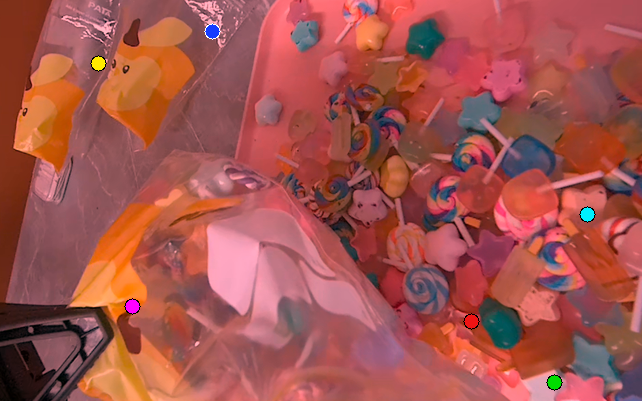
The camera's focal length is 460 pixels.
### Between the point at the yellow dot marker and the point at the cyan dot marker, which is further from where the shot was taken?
the point at the yellow dot marker

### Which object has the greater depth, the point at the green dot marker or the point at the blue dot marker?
the point at the blue dot marker

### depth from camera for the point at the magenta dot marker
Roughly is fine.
~198 millimetres

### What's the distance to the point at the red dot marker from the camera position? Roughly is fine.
~255 millimetres

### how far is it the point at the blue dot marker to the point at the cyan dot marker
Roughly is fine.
~314 millimetres

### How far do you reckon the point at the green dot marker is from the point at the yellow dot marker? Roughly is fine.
~424 millimetres

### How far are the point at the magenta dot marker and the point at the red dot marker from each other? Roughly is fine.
~171 millimetres

